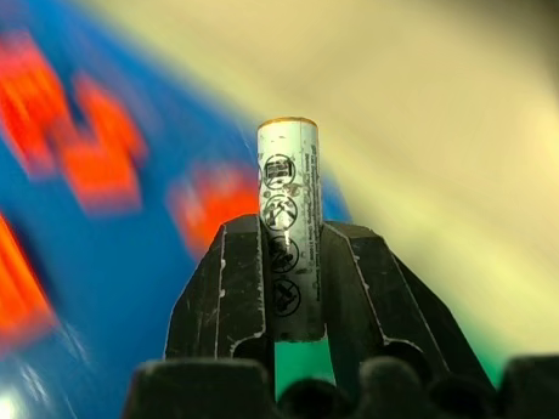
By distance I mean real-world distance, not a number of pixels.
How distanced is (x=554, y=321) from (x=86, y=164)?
0.26 m

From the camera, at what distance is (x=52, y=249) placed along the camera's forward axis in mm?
222

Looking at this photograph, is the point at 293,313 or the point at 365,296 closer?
the point at 365,296

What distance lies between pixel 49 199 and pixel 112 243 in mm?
40

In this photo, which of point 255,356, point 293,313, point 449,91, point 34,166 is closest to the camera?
point 255,356

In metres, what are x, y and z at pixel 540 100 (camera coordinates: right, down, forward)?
(0.170, -0.071, 0.322)

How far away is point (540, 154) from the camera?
0.998ft

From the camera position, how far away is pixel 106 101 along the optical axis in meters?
0.26

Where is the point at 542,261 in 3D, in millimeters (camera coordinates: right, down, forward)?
(148, 30, 274)

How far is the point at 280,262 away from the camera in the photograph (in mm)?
100

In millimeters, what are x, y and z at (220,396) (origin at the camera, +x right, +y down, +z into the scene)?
(-7, 22, 55)

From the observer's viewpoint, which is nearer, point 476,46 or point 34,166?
point 34,166

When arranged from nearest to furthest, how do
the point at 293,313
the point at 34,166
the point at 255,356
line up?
the point at 255,356 → the point at 293,313 → the point at 34,166

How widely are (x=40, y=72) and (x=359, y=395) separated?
0.26 m

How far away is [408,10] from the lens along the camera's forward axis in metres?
0.34

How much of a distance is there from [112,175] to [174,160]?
0.03 m

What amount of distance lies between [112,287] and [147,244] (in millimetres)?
26

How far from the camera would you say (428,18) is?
0.34m

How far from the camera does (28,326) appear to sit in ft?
0.68

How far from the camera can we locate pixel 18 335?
204 millimetres

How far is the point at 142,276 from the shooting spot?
0.22 m

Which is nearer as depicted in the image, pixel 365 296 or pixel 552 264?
pixel 365 296

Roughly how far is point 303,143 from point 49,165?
0.573 feet
